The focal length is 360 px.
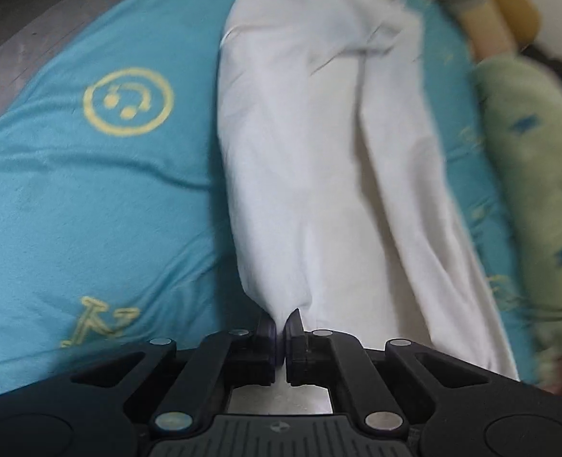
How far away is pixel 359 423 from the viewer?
60 millimetres

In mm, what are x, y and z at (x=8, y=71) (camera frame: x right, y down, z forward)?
(-615, -356, 578)

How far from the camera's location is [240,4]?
14.17 inches

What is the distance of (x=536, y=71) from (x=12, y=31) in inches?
46.46

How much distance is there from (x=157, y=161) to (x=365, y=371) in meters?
0.246

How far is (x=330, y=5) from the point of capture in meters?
0.424

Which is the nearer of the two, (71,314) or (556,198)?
(71,314)

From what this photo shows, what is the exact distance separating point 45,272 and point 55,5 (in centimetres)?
87.6

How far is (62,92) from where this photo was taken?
25.9 cm

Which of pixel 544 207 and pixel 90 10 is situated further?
pixel 90 10

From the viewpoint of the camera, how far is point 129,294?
0.780 feet

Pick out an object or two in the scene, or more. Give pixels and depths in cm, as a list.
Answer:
- turquoise bed (61, 203): 23.2 cm
- white garment (316, 145): 32.6 cm

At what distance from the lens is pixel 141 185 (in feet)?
0.875

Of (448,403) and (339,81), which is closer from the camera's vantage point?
(448,403)

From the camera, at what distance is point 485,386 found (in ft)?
0.216

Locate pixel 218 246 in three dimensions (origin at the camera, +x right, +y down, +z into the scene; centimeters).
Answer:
(-5.0, 1.4, 28.3)

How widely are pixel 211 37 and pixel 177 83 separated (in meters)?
0.084

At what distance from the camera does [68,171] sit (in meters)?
0.240
